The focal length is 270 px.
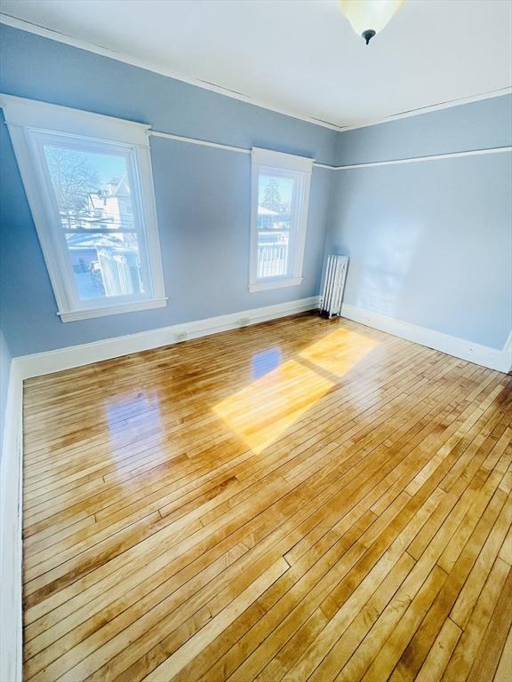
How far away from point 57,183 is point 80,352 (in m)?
1.55

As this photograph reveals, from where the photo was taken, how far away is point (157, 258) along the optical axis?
2.94 meters

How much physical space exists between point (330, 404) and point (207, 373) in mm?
1270

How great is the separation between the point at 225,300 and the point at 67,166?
2.05m

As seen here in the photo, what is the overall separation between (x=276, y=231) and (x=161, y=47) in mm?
2175

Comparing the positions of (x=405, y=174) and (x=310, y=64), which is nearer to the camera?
(x=310, y=64)

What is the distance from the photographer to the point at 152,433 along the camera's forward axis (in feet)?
6.69

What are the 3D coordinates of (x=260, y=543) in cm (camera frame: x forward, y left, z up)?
(138, -3, -104)

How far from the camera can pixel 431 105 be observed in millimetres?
2955

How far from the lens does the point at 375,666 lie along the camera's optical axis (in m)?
1.01

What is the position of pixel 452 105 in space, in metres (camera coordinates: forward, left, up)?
(2.85, -2.09, 2.51)

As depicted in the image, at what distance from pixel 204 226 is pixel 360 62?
1981 millimetres

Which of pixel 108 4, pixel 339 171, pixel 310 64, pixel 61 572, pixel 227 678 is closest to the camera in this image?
pixel 227 678

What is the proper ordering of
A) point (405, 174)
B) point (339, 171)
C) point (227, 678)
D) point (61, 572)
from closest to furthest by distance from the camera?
point (227, 678) → point (61, 572) → point (405, 174) → point (339, 171)

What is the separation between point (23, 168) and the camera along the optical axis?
6.93 feet

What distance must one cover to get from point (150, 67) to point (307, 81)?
1449 mm

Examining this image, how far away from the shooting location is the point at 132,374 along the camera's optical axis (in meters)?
2.75

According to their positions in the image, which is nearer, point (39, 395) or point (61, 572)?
point (61, 572)

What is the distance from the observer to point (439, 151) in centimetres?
304

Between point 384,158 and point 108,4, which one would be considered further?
point 384,158

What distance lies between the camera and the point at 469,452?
1.97 m

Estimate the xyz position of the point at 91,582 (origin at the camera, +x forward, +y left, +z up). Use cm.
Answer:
(122, 75, -110)

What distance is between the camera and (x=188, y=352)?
323 centimetres
